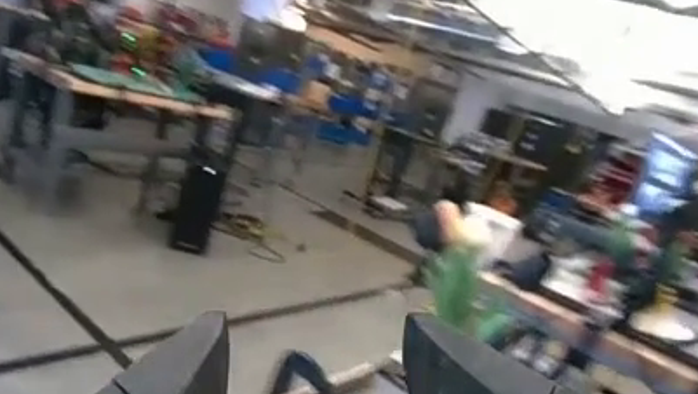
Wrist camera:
how about point (343, 243), is it farther than 3 metres from the camera
yes
Point (82, 103) or point (608, 168), which one's closer? Reply in plain English.
The nearer one is point (82, 103).
For my depth test, please say which of point (237, 386) and point (583, 88) is the farther object. Reply in plain English.
Point (583, 88).
What depth would a depth sensor at the camera report for point (33, 332) in m? Roughly is fine. Reply in plain English.
Somewhere near 2.1 metres.
